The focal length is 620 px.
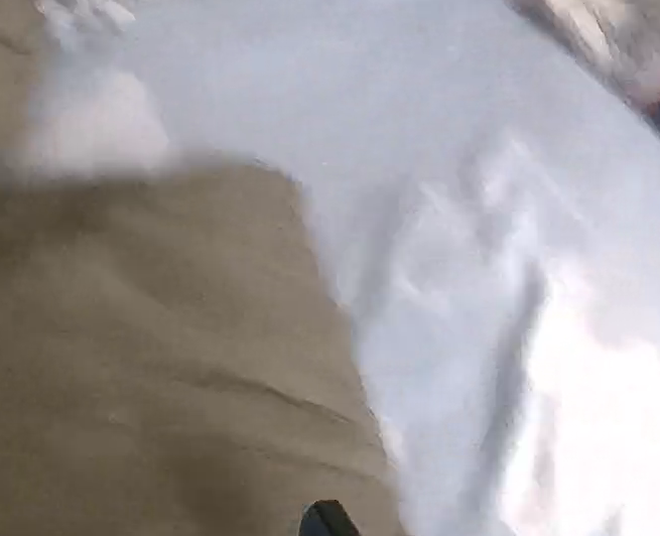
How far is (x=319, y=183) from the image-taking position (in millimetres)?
309

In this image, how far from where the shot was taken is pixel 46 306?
0.177m

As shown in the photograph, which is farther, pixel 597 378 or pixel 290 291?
pixel 597 378

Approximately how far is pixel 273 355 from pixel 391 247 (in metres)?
0.118

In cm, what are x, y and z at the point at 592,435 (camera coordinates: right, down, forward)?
(10.6, 5.9, 22.1)

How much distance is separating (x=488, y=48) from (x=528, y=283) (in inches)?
8.88

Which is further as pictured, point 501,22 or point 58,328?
point 501,22

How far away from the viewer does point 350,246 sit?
27.9 centimetres

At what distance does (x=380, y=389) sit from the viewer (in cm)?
23.0

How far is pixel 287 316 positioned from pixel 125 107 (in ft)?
0.756

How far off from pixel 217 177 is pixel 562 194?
0.197 m

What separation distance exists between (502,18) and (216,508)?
0.441 m

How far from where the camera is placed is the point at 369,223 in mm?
288

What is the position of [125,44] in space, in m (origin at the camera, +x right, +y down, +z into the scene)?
(-0.131, -0.158, 0.393)

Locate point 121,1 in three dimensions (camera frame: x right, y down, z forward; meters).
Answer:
(-0.134, -0.194, 0.395)

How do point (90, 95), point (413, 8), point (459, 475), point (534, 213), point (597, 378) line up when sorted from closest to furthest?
point (459, 475)
point (597, 378)
point (534, 213)
point (90, 95)
point (413, 8)

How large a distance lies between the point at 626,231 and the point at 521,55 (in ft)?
0.565

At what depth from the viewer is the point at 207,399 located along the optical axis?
0.533ft

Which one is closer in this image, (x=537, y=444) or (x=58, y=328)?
(x=58, y=328)

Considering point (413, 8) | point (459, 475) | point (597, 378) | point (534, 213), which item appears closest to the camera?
point (459, 475)

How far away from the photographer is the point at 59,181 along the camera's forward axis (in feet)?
0.863

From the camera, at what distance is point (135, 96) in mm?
358

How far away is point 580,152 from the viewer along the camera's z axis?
1.137 feet
